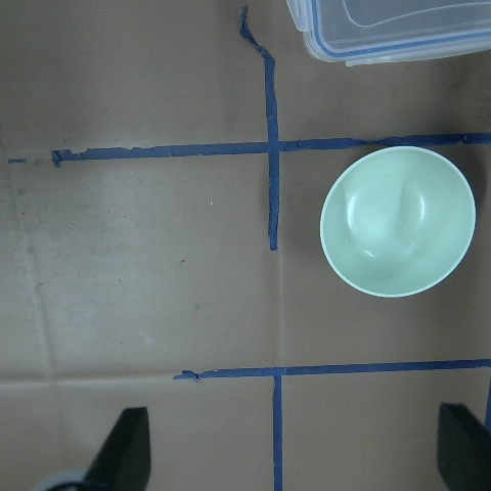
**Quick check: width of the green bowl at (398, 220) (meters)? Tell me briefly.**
Width-wise, the green bowl at (398, 220) comes in at 0.130 meters.

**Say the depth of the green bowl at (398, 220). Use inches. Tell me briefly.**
The z-distance from the camera to the green bowl at (398, 220) is 17.9 inches.

